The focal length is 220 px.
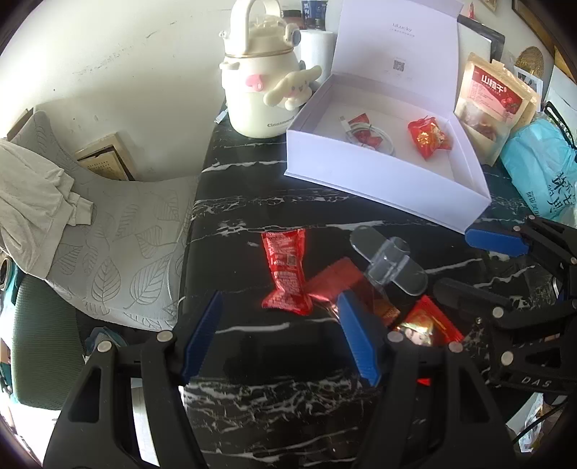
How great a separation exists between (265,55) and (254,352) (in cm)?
26.6

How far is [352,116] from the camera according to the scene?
0.973 feet

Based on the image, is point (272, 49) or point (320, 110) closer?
point (272, 49)

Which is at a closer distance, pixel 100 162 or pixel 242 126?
pixel 242 126

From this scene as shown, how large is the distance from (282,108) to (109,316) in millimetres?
599

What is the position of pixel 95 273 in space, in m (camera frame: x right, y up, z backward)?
(-0.495, -0.112, -0.429)

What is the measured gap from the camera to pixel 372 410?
110 mm

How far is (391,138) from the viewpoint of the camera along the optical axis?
0.873ft

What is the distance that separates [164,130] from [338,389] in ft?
2.38

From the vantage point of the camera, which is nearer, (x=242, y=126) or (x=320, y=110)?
(x=242, y=126)

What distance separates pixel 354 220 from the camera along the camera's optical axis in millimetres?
198

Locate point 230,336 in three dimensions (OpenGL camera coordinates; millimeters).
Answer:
(-38, -77, -148)

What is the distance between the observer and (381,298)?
0.455ft

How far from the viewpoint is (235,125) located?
256mm

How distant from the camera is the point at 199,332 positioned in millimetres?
86

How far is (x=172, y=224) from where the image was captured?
1.772 ft

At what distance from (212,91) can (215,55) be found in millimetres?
107
